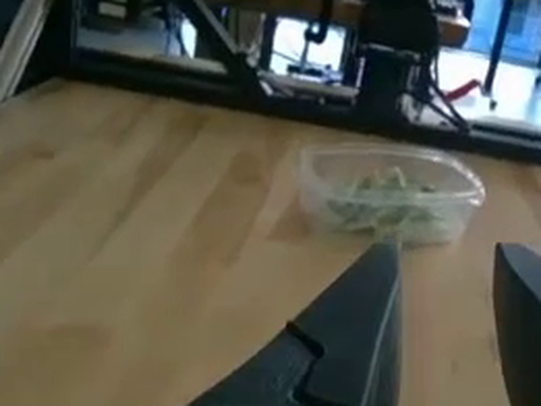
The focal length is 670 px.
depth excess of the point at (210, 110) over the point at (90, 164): 17 cm
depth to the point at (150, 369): 36 cm
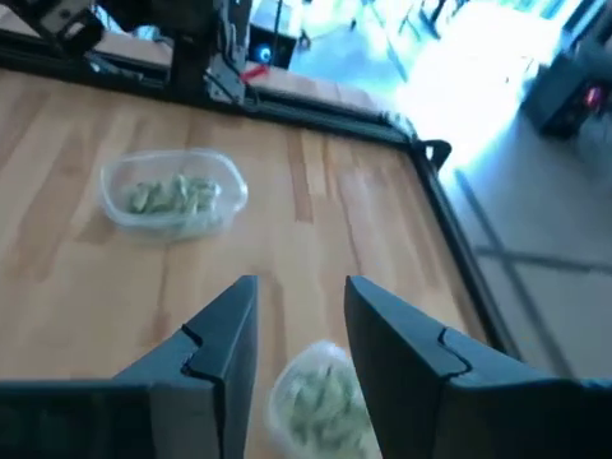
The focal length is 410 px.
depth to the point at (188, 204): 41 cm
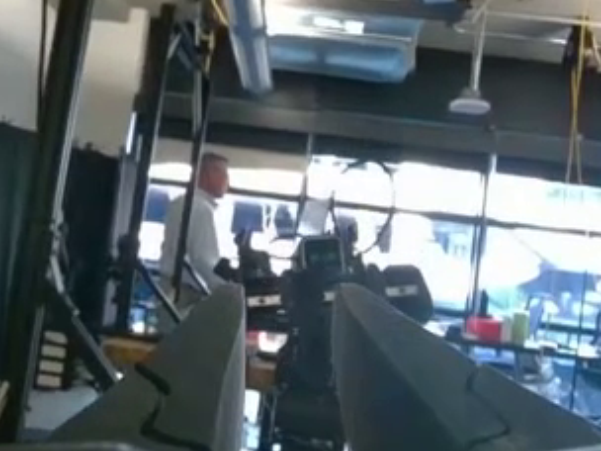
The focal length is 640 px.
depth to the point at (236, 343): 8 cm
